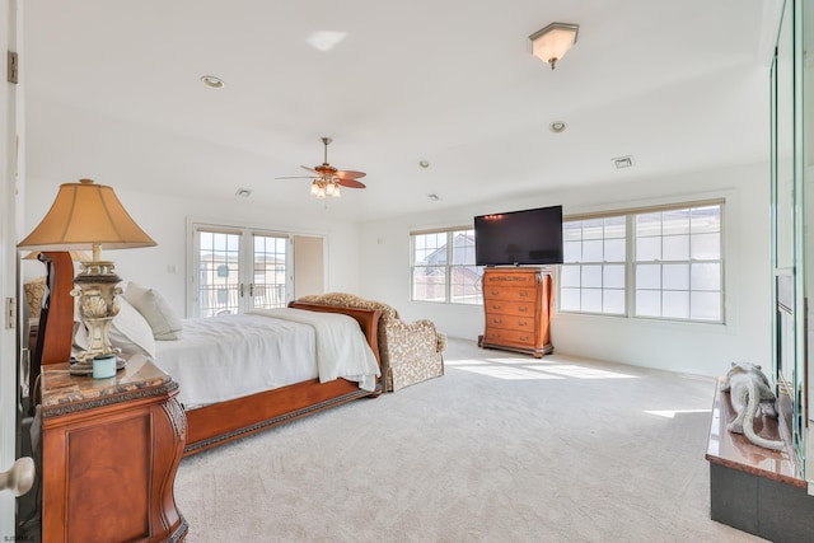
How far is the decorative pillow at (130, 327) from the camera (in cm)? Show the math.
Opposite edges: (109, 329), (155, 347)
True size ~ 26.6 cm
Size in pixels = sqrt((155 - 109)**2 + (347 - 329)**2) = 49 px
Focal length ~ 370 px
Depth = focal length * true size / size in pixels = 370 * 26.6 / 49 = 200.9 cm
